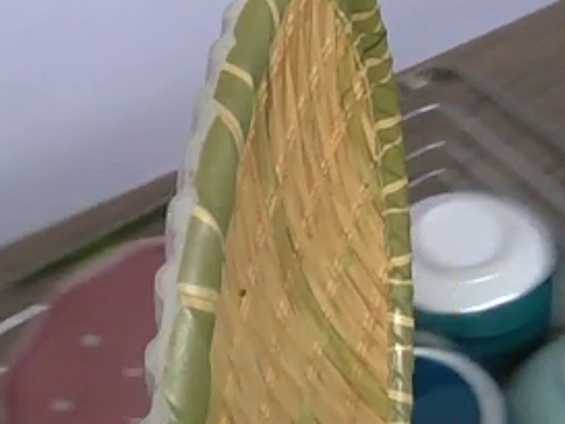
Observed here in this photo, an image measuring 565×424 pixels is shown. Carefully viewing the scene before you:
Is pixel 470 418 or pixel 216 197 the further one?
pixel 470 418

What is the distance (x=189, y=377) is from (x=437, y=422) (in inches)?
12.80

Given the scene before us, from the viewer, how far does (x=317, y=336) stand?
16.3 cm

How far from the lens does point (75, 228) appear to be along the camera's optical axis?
67.7 cm

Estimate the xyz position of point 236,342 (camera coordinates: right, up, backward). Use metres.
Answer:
(-0.008, -0.022, -0.139)

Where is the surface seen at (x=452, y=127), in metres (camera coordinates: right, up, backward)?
(0.136, 0.069, -0.685)

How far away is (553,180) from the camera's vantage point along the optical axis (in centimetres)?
62.9

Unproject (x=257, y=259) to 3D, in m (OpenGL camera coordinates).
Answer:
(-0.005, -0.008, -0.144)

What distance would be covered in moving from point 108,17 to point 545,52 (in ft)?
1.239

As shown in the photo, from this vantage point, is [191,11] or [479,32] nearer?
[191,11]

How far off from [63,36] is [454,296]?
1.071ft

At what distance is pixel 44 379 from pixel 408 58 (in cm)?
46.3

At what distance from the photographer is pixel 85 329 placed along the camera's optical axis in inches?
15.70

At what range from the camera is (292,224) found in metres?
0.154

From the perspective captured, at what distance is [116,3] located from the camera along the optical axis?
22.74 inches

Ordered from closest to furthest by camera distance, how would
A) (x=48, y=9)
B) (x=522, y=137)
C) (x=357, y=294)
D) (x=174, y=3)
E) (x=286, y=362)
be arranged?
1. (x=286, y=362)
2. (x=357, y=294)
3. (x=48, y=9)
4. (x=174, y=3)
5. (x=522, y=137)

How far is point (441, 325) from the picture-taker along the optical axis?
0.476 metres

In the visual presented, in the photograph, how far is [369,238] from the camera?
0.589ft

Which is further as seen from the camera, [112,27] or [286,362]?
[112,27]

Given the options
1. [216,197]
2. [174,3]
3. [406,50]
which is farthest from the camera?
[406,50]

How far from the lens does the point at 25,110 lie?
23.68 inches

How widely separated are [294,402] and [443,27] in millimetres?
622

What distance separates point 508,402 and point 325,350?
0.324 m
